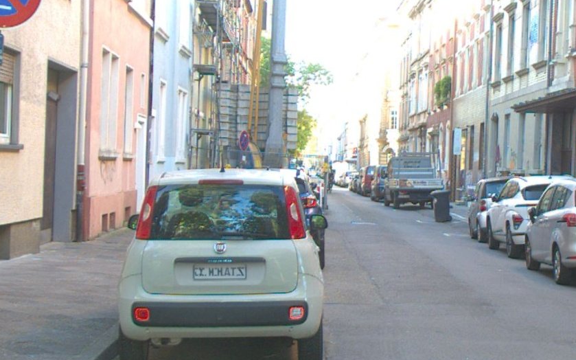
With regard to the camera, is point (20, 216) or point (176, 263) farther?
point (20, 216)

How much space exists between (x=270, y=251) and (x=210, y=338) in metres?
0.77

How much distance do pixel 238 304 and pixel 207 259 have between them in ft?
1.29

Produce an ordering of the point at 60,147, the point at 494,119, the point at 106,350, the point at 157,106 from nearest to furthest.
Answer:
the point at 106,350 < the point at 60,147 < the point at 157,106 < the point at 494,119

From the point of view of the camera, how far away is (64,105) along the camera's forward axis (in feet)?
66.9

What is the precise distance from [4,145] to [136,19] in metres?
11.7

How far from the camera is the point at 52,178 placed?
66.3 feet

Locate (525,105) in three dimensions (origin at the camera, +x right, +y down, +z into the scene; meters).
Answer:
(7.34, -2.19, 33.84)

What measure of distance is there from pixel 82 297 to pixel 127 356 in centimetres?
396

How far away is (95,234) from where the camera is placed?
21040 millimetres

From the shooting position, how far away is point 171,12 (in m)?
33.1

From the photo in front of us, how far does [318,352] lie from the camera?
867 cm

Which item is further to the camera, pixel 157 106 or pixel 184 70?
pixel 184 70

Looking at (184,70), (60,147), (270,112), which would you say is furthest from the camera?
(270,112)

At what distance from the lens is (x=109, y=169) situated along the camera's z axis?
74.9 feet

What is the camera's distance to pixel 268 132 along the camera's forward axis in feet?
135

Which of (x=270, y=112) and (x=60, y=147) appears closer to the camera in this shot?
(x=60, y=147)

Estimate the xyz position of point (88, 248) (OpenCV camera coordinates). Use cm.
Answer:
(-347, 114, 1972)

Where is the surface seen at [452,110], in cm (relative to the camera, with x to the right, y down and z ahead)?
(890, -359, 5958)

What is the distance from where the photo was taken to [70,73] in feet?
66.9

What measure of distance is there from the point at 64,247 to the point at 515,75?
1023 inches

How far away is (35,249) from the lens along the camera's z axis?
17.5m

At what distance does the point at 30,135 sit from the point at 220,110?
84.5 ft
